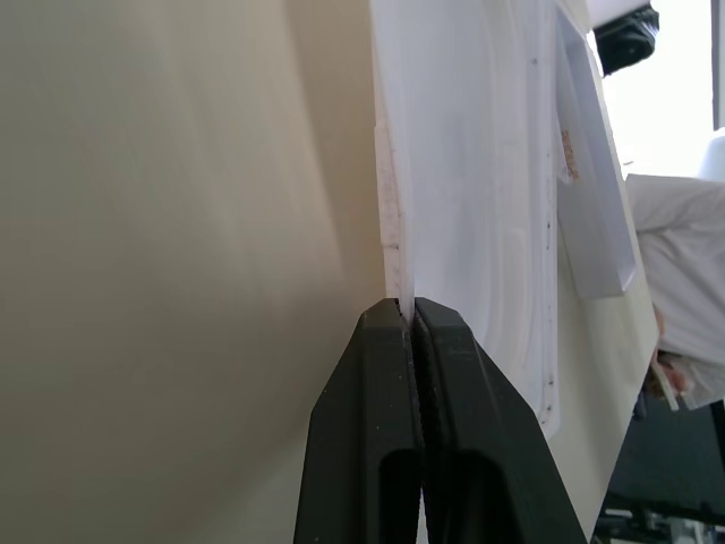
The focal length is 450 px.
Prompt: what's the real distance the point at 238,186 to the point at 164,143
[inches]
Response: 0.6 in

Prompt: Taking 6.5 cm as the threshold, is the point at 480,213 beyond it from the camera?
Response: yep

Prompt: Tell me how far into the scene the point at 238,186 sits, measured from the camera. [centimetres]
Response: 8.3 cm

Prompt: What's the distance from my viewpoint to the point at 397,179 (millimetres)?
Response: 93 mm

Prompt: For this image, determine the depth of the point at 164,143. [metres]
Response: 0.073 m

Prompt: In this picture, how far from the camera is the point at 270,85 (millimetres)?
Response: 92 mm

